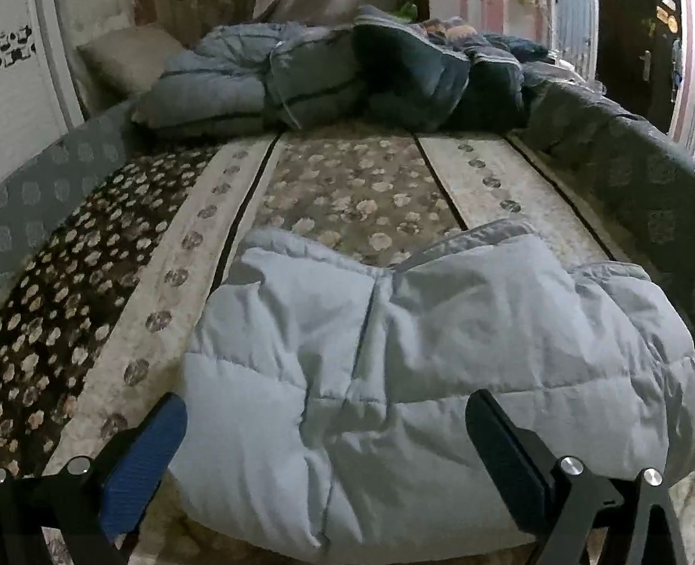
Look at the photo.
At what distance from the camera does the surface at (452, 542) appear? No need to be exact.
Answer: ~19 cm.
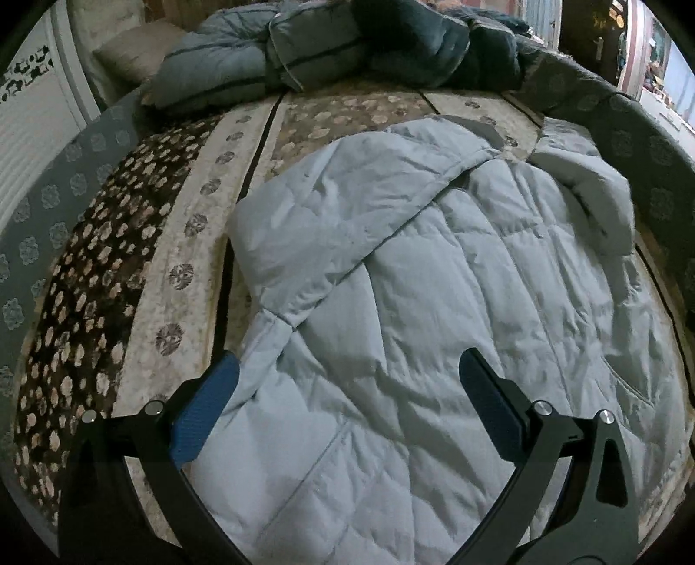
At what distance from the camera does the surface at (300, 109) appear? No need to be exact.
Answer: ~62 cm.
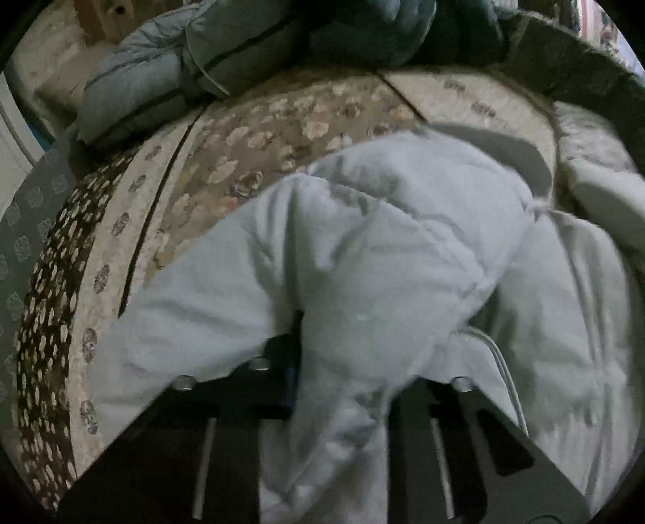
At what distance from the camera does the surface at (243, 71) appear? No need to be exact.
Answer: ~47 cm.
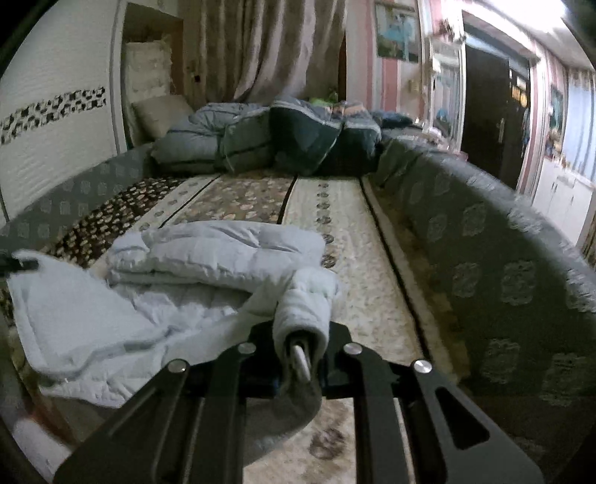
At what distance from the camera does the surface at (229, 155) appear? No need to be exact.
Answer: ~116 cm.
